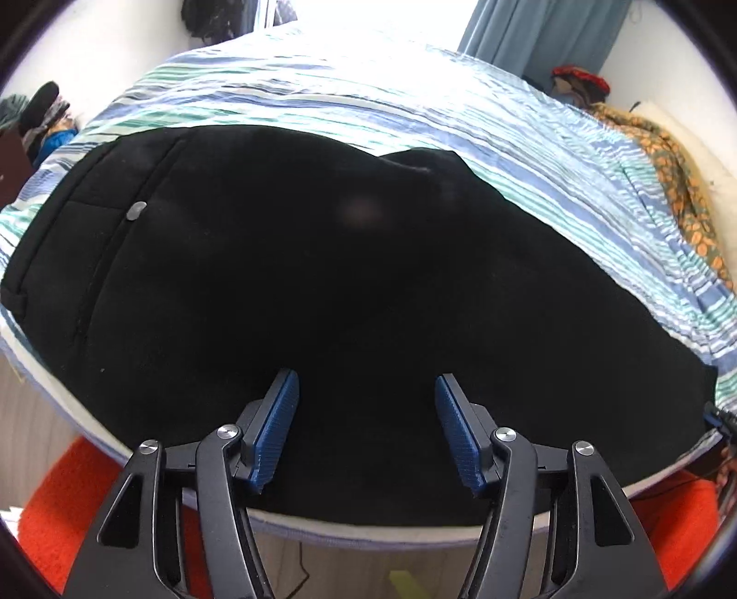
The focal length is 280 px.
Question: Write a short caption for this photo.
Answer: A gripper reaches toward a black garment spread out on a bed with striped bedding.

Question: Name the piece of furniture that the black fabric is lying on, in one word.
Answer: Bed

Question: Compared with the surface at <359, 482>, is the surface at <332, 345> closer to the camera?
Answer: No

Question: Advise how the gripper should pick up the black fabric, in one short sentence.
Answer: Pinch a raised fold or edge of the fabric gently and lift slowly so the bedding underneath isn't pulled along.

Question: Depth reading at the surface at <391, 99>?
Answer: 13 in

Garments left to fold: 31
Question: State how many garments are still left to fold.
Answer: 31 garments

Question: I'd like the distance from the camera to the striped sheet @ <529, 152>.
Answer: 14 in

